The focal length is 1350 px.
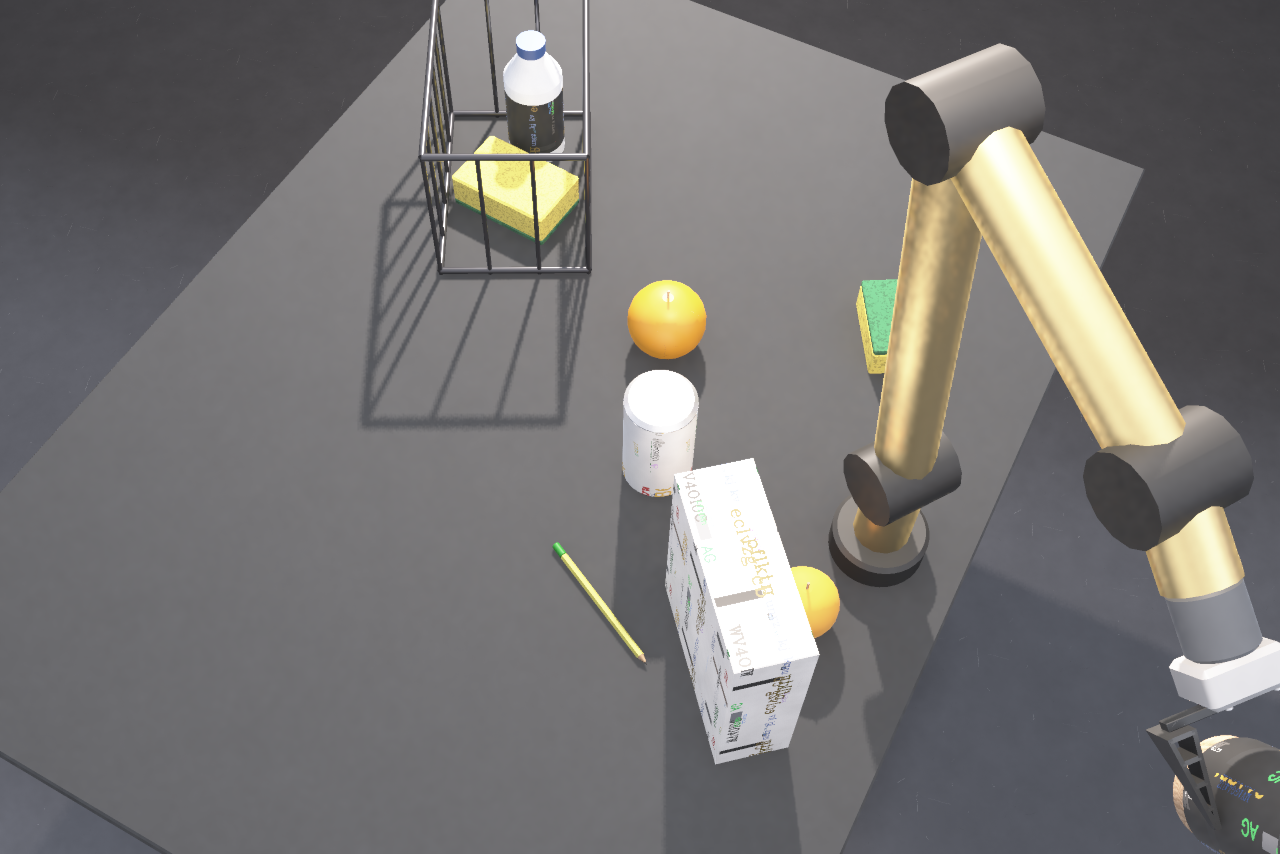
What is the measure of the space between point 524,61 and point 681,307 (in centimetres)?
31.7

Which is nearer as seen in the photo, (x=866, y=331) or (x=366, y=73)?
(x=866, y=331)

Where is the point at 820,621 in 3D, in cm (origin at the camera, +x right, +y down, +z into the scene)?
(15.4, 16.6, 115.8)

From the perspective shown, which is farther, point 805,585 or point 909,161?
point 805,585

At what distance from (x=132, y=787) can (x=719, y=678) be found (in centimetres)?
49.7

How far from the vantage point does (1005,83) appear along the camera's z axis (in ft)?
2.693

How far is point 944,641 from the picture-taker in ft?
6.154

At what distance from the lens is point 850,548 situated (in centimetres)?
120.8

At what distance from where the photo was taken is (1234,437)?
815mm

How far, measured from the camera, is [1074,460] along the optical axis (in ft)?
6.683

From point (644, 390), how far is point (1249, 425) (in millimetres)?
1286

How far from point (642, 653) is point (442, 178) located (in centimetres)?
55.5

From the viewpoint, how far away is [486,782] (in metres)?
1.124

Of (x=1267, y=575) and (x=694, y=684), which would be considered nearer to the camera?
(x=694, y=684)

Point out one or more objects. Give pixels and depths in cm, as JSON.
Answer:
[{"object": "box", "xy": [737, 611], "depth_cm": 99.1}, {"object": "sponge", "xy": [516, 191], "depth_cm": 141.8}]

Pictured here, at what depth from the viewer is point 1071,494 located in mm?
2005

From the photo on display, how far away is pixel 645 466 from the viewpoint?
122.4cm

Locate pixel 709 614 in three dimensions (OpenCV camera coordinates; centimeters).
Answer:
(5.2, 14.1, 102.0)
